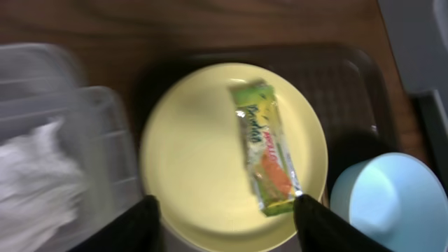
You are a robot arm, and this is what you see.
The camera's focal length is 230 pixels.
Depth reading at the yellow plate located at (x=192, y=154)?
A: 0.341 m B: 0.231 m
B
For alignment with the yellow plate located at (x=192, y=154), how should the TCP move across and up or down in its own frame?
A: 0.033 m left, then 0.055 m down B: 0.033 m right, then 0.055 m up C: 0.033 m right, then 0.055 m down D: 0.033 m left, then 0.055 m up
A
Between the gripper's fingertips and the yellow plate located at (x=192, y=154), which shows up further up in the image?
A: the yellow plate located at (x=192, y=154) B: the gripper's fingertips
A
